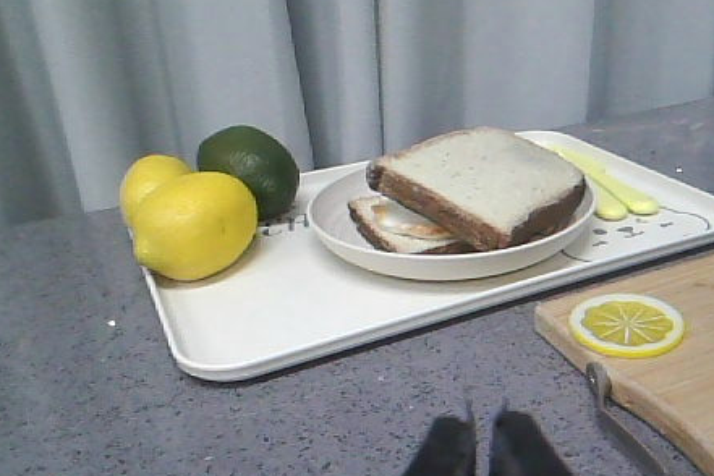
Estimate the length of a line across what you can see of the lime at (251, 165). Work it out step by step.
Actual size ≈ 7.2 cm
Opposite edges: (214, 134), (292, 200)
Size in the image = sqrt((292 - 214)^2 + (200 - 134)^2) = 102 px
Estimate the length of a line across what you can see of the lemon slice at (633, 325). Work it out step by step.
Actual size ≈ 5.9 cm
Opposite edges: (569, 325), (684, 325)
Size in the image = 684 - 569 = 115 px
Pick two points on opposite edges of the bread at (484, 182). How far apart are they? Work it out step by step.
Actual size ≈ 11.2 cm
Opposite edges: (418, 144), (560, 227)
Size in the image = sqrt((560 - 418)^2 + (227 - 144)^2) = 164 px
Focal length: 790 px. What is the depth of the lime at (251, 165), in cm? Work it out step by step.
Distance from the camera = focal length * actual size / size in the image = 790 * 7.2 / 102 = 55.8 cm
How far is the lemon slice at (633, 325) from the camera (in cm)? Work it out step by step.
Distance from the camera = focal length * actual size / size in the image = 790 * 5.9 / 115 = 40.5 cm
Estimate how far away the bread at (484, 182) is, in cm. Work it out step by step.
Distance from the camera = focal length * actual size / size in the image = 790 * 11.2 / 164 = 54.0 cm
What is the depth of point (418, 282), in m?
0.499
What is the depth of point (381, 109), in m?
0.722
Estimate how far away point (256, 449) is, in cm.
35.9
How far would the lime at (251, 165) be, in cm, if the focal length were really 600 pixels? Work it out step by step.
Distance from the camera = focal length * actual size / size in the image = 600 * 7.2 / 102 = 42.4 cm
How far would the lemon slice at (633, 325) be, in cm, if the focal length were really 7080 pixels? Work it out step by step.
Distance from the camera = focal length * actual size / size in the image = 7080 * 5.9 / 115 = 363.2 cm
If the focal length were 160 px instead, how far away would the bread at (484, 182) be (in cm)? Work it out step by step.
Distance from the camera = focal length * actual size / size in the image = 160 * 11.2 / 164 = 10.9 cm
